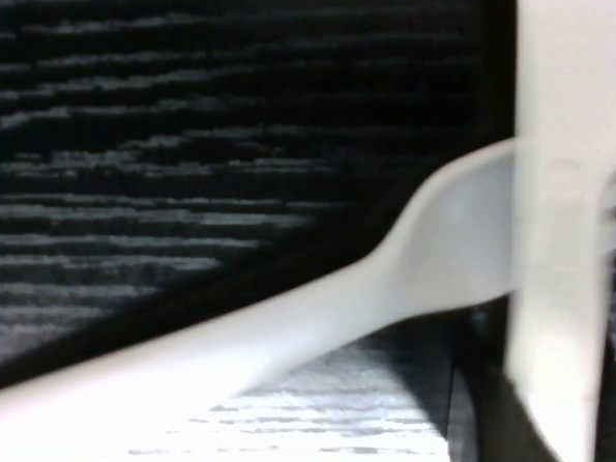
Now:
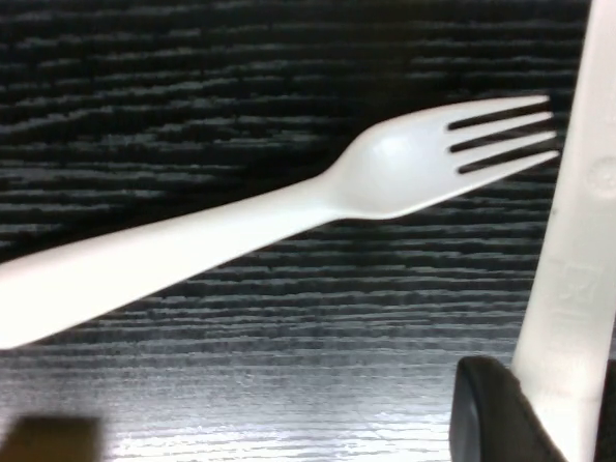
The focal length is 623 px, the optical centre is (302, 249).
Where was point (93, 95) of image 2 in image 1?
[37, 91]
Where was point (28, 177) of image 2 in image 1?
out of view
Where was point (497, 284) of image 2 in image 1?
out of view
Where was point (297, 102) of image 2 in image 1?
[361, 102]
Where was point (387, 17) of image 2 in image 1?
out of view
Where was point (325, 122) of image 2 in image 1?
[404, 134]
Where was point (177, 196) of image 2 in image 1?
[172, 244]
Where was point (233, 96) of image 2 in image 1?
[259, 93]
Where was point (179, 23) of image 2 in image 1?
out of view
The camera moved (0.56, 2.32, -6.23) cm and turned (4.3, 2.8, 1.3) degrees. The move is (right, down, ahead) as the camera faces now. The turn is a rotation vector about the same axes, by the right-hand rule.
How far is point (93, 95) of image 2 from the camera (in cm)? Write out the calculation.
Same point in image 1: (37, 91)
Lens distortion: small
With the camera's turn undone = (37, 91) rotated by (-4.3, -2.8, -1.3) degrees = (2, 143)
Disparity in x = 2 - 93 = -91 px
Pixels from centre = 2 - 302 = -300 px
Depth = (focal length · move right - pixels from centre · move ahead) / disparity = (623 · 0.56 - (-300) · (-6.23)) / (-91) = (348.88 - 1869) / (-91) = -1520.12 / (-91) = 16.7 cm
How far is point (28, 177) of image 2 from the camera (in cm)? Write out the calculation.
Same point in image 1: out of view, so can't triangulate
Depth by eye ≈ 17.0 cm
